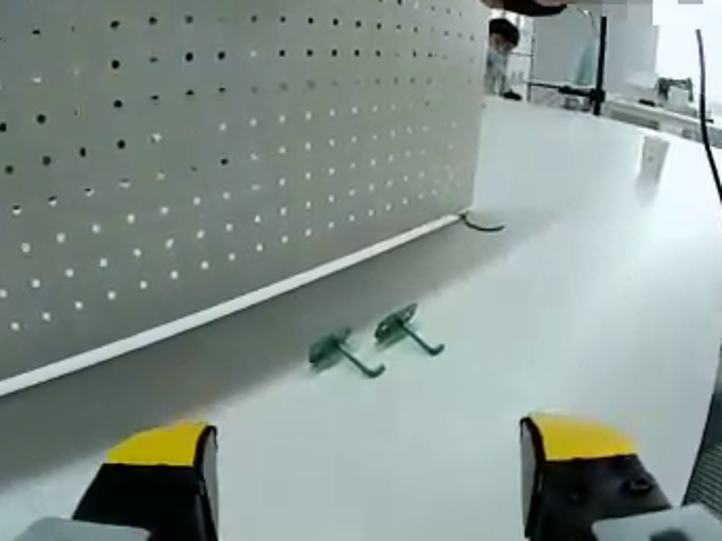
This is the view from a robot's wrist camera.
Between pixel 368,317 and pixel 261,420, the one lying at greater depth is pixel 368,317.
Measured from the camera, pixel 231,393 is 0.281 meters away.
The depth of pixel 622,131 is 1.384 meters.
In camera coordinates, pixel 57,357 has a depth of 0.264 meters.
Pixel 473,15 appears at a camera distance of 0.436 meters.
